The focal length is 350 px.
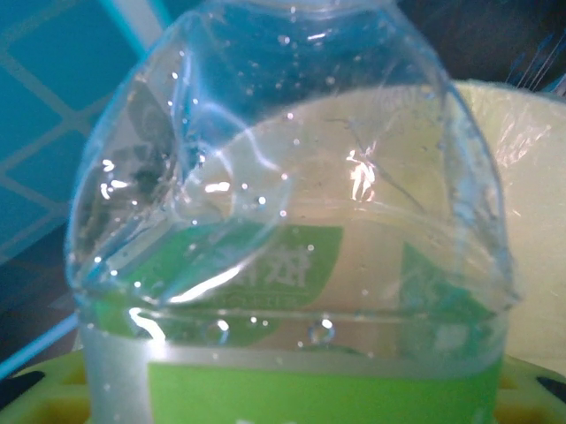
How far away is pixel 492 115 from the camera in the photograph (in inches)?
6.11

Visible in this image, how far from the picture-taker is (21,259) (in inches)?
6.80

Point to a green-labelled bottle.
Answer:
[292, 266]

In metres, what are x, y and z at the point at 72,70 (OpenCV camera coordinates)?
(-0.074, -0.050, 0.120)

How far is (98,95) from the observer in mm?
132

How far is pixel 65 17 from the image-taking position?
0.107 meters

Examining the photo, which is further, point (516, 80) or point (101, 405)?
point (516, 80)

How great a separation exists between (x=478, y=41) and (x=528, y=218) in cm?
16.4

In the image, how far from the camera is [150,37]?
0.126m

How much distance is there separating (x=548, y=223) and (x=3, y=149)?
25.3cm

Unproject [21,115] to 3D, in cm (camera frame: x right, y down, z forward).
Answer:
(-9.4, -3.5, 12.2)

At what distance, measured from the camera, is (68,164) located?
0.484 feet

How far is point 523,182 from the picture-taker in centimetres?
17.5

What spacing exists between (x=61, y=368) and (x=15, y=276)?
0.496 ft

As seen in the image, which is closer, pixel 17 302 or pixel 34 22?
pixel 34 22

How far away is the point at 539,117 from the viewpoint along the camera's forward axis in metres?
0.145

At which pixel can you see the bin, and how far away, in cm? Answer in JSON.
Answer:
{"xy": [531, 177], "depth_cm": 16.9}

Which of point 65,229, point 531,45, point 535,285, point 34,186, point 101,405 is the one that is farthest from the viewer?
point 531,45

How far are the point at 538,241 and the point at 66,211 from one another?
0.823 feet
